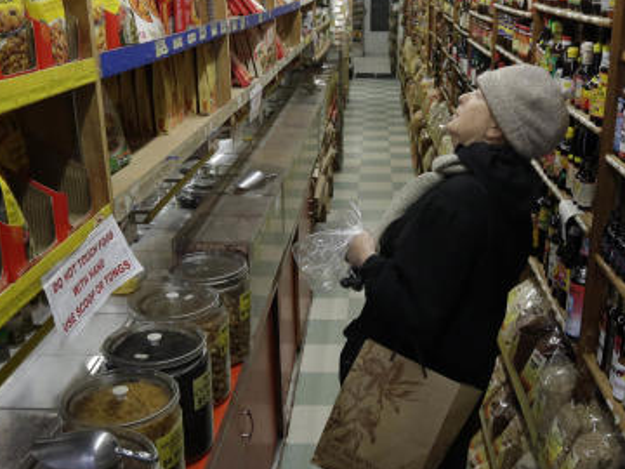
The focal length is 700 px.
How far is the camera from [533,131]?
195 cm

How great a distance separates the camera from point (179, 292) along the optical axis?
2186 millimetres

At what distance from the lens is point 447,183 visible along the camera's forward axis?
1.92 metres

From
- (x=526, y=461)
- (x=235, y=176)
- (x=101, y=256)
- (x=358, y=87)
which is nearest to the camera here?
(x=101, y=256)

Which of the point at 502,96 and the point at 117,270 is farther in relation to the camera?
the point at 502,96

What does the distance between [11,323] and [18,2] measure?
670mm

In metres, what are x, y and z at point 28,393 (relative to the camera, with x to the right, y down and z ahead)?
(-0.66, 0.37, 1.75)

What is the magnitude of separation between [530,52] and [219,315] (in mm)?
2361

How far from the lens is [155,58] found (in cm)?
188

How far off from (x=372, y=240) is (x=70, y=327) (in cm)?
106

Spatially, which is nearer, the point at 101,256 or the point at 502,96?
the point at 101,256

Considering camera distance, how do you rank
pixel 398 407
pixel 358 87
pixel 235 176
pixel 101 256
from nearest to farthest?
pixel 101 256
pixel 398 407
pixel 235 176
pixel 358 87

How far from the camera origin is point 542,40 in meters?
3.50

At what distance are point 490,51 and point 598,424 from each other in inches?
133

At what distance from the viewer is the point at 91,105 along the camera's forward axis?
1.60 metres

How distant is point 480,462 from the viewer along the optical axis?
3037mm

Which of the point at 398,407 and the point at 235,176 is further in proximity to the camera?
the point at 235,176

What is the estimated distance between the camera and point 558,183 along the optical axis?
302 cm

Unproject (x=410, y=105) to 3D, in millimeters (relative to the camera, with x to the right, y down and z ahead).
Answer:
(1478, -1884, 10079)

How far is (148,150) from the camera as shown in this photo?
219 centimetres

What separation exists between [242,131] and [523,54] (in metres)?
1.84

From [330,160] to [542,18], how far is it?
153 inches

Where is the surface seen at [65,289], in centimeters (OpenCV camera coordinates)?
(-47, 11, 144)
